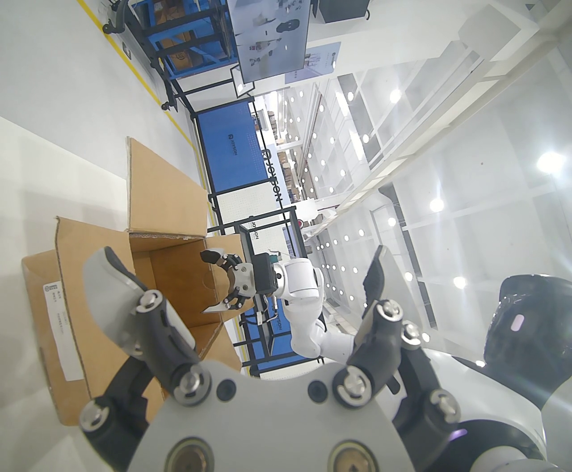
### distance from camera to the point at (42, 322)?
25.0 centimetres

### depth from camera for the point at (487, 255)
374.0 centimetres

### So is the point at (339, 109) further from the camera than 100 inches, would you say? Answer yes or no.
yes

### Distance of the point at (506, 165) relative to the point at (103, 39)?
562.2 centimetres

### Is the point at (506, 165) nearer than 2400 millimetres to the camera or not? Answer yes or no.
no

